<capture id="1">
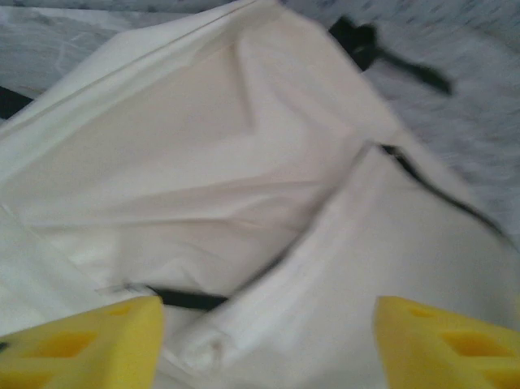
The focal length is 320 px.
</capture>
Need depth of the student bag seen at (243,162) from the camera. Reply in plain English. The camera is separated from the student bag seen at (243,162) by 23.9 cm.
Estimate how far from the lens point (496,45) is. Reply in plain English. The estimated depth of point (496,45) from the camera is 47.1 cm.
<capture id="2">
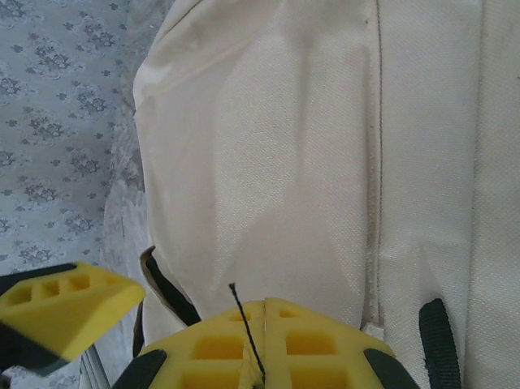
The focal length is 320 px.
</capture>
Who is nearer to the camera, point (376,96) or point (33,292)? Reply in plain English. In this photo, of point (376,96) and point (33,292), the one closer to the camera is point (376,96).
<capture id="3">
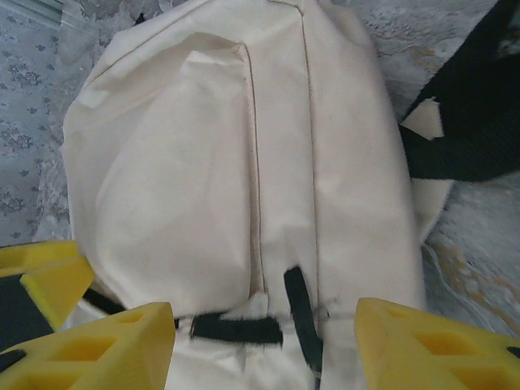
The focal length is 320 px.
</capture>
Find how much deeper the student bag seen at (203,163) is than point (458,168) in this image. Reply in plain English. The depth of the student bag seen at (203,163) exceeds that of point (458,168) by 6.3 cm.
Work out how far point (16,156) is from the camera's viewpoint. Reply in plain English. The estimated depth of point (16,156) from the camera is 55.9 cm.
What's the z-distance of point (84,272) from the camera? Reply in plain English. The depth of point (84,272) is 18.8 cm.
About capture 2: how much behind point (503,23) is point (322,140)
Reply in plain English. From the camera, point (322,140) is more distant than point (503,23) by 3.9 cm.
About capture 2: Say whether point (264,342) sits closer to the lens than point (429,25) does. Yes.
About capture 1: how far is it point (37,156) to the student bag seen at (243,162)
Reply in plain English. The distance of point (37,156) from the student bag seen at (243,162) is about 14.2 cm.
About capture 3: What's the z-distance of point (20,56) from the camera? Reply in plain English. The z-distance from the camera to point (20,56) is 54.8 cm.
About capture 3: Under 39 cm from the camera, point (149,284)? Yes.
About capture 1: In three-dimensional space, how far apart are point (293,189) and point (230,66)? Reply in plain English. The distance separating point (293,189) and point (230,66) is roughly 12.4 cm.
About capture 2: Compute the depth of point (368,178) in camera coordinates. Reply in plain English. Point (368,178) has a depth from the camera of 13.0 cm.
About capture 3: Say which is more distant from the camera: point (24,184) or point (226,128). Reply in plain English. Ranking point (24,184) and point (226,128) by depth, the farther comes out as point (24,184).
